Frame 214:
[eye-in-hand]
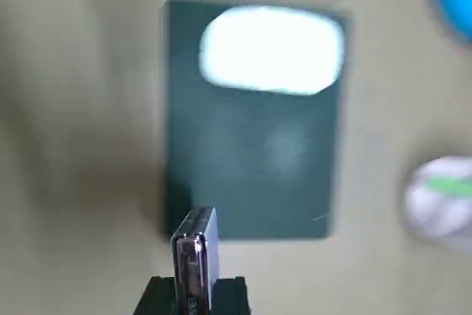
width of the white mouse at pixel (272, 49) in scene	69 mm
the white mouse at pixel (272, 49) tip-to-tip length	124 mm
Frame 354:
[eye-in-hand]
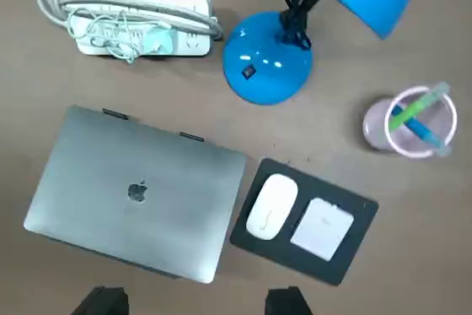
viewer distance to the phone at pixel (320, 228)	536 mm
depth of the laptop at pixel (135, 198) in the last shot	511 mm
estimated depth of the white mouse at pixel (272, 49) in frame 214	270 mm
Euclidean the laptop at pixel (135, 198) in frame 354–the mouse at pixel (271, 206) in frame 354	215 mm
